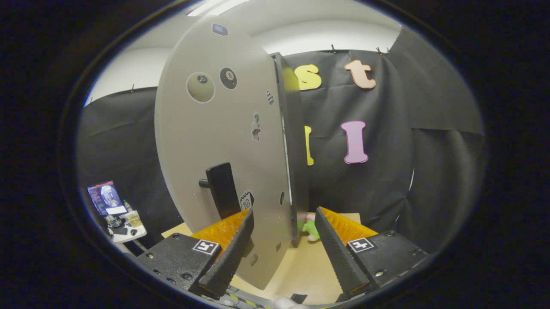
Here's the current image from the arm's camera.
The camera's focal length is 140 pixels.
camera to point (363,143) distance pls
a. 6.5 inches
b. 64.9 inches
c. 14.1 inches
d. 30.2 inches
d
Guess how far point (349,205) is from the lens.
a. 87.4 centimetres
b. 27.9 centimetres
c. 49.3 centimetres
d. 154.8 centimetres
a
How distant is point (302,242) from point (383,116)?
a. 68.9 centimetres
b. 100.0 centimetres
b
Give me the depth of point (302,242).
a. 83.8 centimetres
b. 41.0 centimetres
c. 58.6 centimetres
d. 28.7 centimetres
c
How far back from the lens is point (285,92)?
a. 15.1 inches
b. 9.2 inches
a
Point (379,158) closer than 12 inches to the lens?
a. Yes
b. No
b
